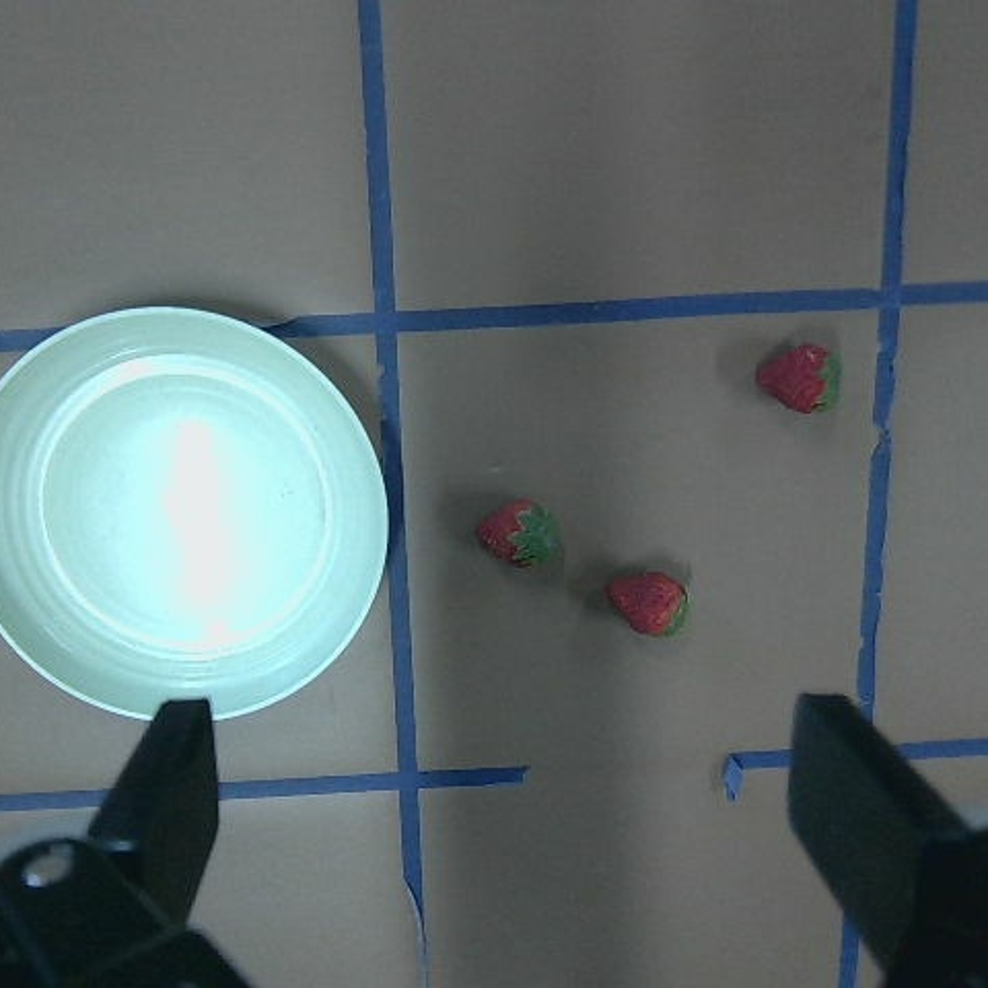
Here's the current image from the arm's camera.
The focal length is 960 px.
Determine the physical width of the strawberry seen at x=801, y=379.
Approx. 36 millimetres
i need the depth for the plate seen at x=175, y=509
Approx. 462 millimetres
Estimate depth: the strawberry seen at x=801, y=379.
Approx. 433 millimetres
